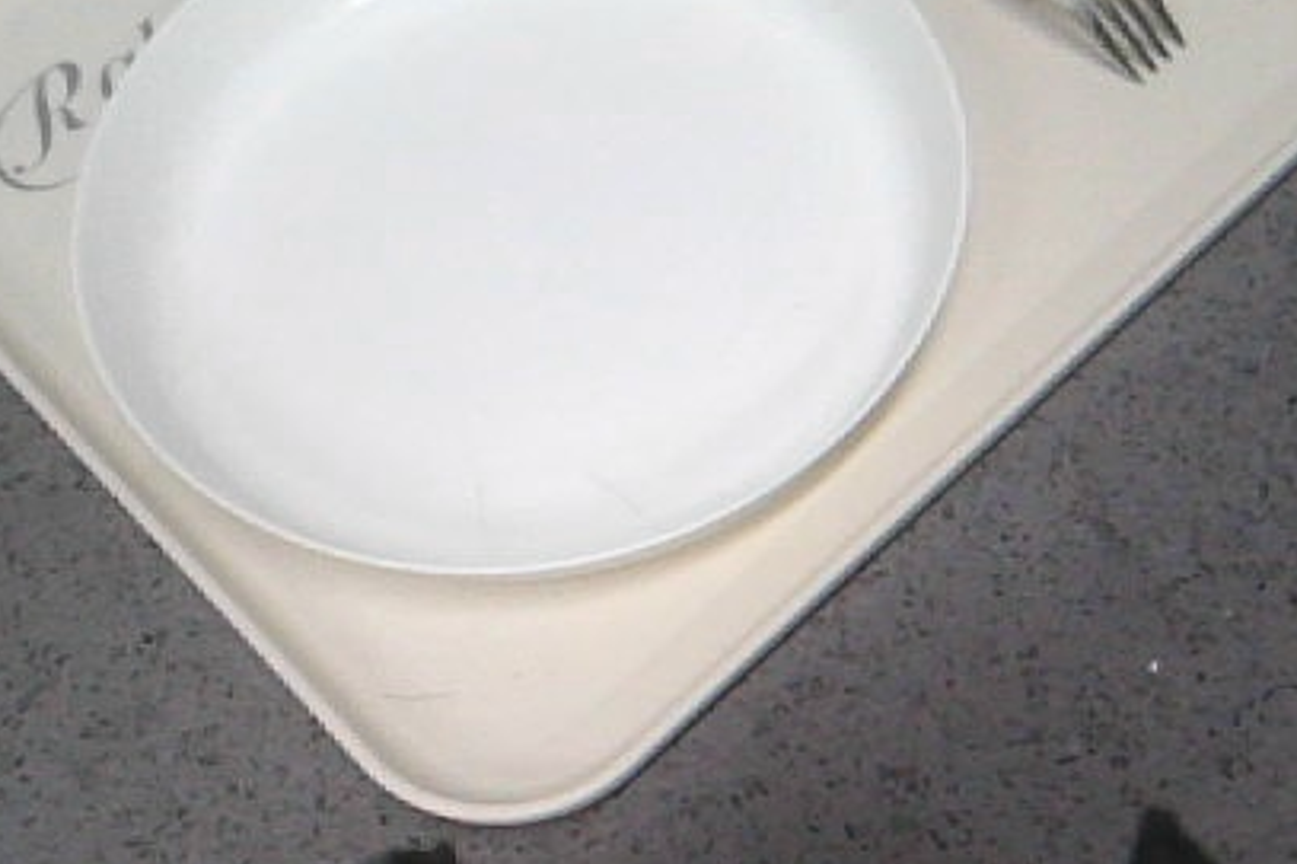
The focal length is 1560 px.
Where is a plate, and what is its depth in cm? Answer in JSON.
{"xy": [514, 237], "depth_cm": 33.8}
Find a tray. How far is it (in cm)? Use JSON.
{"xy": [498, 699], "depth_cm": 29.5}
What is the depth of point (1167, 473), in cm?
31.0
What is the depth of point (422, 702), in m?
0.30
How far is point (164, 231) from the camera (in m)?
0.34
